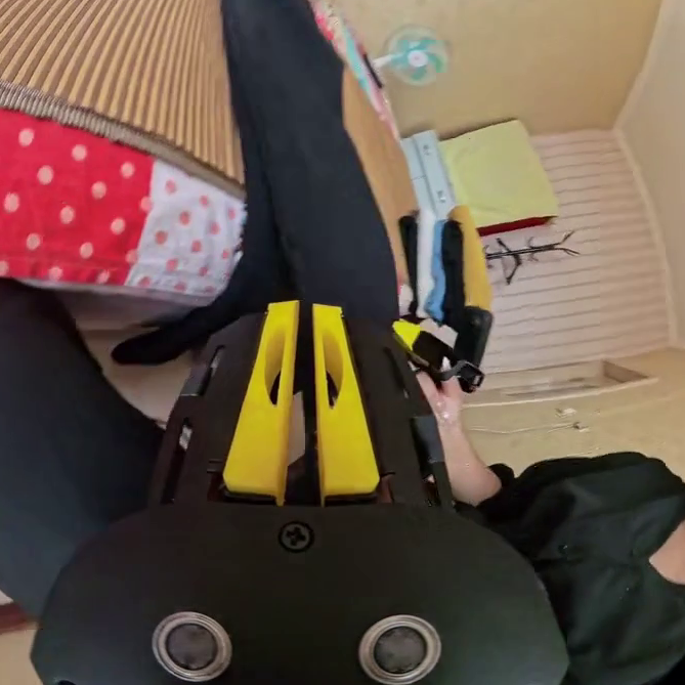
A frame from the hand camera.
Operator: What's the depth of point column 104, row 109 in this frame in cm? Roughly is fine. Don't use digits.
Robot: Ten centimetres.
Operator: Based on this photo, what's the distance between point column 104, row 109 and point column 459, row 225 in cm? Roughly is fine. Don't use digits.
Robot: Ninety-eight centimetres.
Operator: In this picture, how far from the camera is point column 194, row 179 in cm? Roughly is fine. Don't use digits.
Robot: Eighteen centimetres.
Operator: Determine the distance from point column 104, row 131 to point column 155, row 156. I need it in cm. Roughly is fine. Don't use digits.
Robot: Four centimetres.
